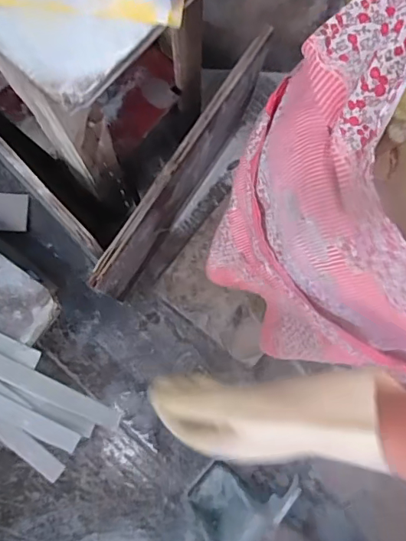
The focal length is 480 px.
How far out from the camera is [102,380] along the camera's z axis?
1150 millimetres

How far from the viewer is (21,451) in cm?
90.7

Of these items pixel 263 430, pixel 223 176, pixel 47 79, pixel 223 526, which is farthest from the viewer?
pixel 223 176

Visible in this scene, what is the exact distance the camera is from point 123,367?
1.163 metres

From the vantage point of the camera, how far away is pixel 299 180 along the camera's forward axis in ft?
1.167

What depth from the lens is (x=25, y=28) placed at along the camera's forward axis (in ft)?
1.434

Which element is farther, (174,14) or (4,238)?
(4,238)

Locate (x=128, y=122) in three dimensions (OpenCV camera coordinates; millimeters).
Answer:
(-145, -288, 916)

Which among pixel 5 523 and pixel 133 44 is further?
pixel 5 523

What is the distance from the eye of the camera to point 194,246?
3.877 ft

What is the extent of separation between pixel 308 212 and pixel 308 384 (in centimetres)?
12.4

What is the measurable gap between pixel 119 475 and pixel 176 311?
0.406 metres

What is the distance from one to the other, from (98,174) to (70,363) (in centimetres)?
52.7

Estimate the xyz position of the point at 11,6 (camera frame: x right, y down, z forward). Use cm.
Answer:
(-18.4, -25.4, 44.2)

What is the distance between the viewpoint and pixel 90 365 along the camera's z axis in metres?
1.151

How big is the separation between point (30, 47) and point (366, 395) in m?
0.412

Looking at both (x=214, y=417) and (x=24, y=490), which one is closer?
(x=214, y=417)

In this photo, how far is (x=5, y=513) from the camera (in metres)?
1.128

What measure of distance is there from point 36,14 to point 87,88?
9.2 centimetres

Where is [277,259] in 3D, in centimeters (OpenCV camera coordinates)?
(6.9, -1.0, 44.7)

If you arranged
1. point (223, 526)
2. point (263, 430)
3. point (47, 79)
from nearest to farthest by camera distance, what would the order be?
1. point (263, 430)
2. point (47, 79)
3. point (223, 526)

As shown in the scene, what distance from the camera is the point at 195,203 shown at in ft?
3.992

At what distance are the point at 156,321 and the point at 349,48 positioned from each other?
1009mm
